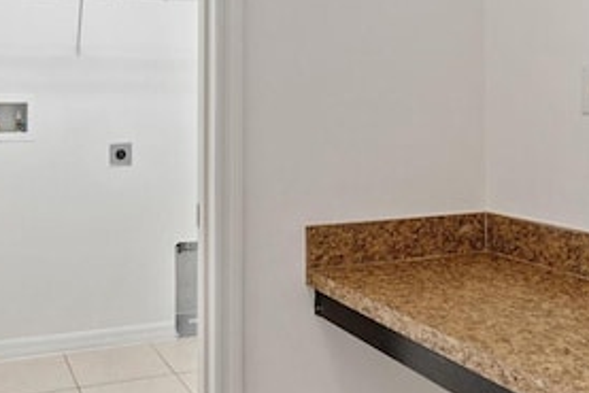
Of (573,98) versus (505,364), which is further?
(573,98)

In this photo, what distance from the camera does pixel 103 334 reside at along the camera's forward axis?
10.8ft

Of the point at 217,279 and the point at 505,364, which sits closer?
the point at 505,364

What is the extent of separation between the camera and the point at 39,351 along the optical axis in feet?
10.4

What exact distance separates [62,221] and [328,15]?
2.04m

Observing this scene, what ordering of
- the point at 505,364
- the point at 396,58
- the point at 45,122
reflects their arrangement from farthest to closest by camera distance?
the point at 45,122 > the point at 396,58 > the point at 505,364

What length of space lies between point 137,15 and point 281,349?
2.12m

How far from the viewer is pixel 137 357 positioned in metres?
3.20

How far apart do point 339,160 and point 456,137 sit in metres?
0.36

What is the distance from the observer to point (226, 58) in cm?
148

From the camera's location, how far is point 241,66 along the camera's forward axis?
1498 mm

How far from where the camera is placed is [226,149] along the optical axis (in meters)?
1.51

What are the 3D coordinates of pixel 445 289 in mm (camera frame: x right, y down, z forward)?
(311, 190, 1522)

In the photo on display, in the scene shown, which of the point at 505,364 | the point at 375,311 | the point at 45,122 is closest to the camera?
the point at 505,364

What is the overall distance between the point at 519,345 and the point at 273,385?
645 millimetres

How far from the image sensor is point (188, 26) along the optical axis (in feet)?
10.9

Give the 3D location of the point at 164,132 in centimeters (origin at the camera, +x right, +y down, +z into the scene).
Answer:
(-66, -33, 334)

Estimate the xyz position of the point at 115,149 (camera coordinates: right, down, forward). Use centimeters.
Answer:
(-89, -23, 323)

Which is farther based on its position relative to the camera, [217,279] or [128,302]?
[128,302]

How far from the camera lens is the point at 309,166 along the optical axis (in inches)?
64.0

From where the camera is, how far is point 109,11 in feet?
10.3

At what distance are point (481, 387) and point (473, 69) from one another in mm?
919

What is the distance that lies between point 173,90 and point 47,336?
1.33 meters
